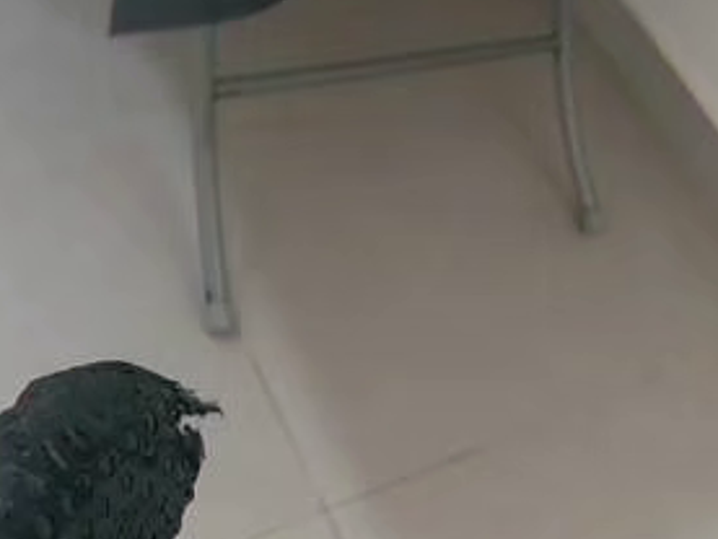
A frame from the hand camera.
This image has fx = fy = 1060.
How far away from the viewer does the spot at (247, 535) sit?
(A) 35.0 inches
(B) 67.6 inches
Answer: A
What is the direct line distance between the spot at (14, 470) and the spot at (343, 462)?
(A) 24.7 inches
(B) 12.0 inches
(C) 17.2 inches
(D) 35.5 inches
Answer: D
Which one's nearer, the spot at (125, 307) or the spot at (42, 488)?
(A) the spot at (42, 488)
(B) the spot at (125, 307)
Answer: A
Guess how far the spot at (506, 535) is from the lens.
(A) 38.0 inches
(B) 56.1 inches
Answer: A
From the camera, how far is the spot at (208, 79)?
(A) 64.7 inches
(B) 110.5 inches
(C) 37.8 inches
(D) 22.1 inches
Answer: C
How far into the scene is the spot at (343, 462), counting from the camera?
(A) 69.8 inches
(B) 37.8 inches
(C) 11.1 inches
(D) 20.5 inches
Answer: B
